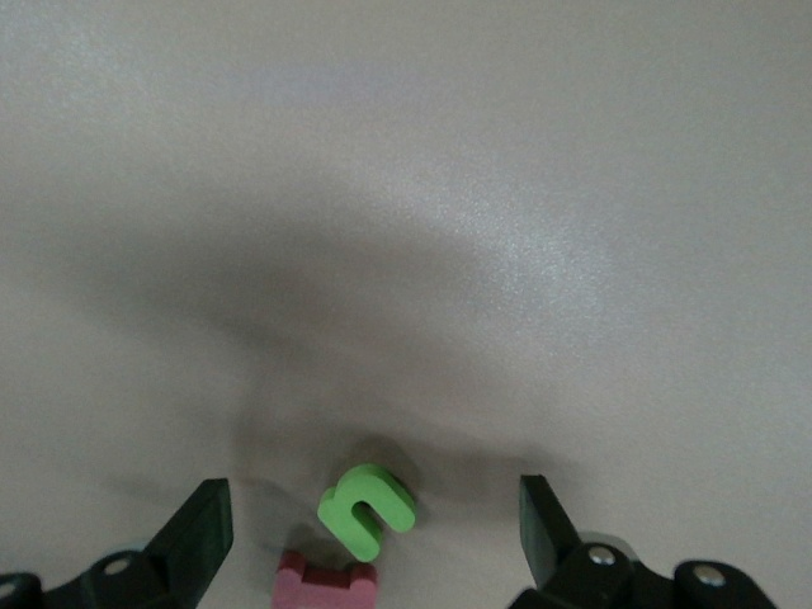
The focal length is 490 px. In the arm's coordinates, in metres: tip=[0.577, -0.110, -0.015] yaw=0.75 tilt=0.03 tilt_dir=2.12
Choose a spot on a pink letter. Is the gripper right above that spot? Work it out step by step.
Pink letter: at (327, 586)
Spot straight below the gripper: (376, 485)
Offset right in the picture ≈ -0.015 m
Offset up in the picture ≈ -0.025 m
Picture right, in the arm's axes = (cos(yaw), sin(yaw)) = (cos(0.75), sin(0.75)) = (0.732, 0.682)
Picture up, in the arm's axes = (-sin(yaw), cos(yaw)) = (-0.682, 0.732)
Move = offset right × picture right + offset up × picture up = -0.015 × (0.732, 0.682) + (-0.025) × (-0.682, 0.732) = (0.006, -0.029) m
Goal = tip + move = (0.577, -0.110) + (0.006, -0.029) = (0.583, -0.139) m
Length of the move = √(0.006² + (-0.029)²) = 0.030 m
Lined up (within 0.02 m)? 0.030 ≥ 0.02, so no
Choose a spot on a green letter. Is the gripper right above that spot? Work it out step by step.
Green letter: at (366, 510)
Spot straight below the gripper: (376, 485)
Offset right in the picture ≈ -0.002 m
Offset up in the picture ≈ -0.002 m
Picture right, in the arm's axes = (cos(yaw), sin(yaw)) = (cos(0.75), sin(0.75)) = (0.732, 0.682)
Picture up, in the arm's axes = (-sin(yaw), cos(yaw)) = (-0.682, 0.732)
Move = offset right × picture right + offset up × picture up = -0.002 × (0.732, 0.682) + (-0.002) × (-0.682, 0.732) = (0.000, -0.003) m
Goal = tip + move = (0.577, -0.110) + (0.000, -0.003) = (0.577, -0.113) m
Length of the move = √(0.000² + (-0.003)²) = 0.003 m
Lined up (within 0.02 m)? 0.003 < 0.02, so yes
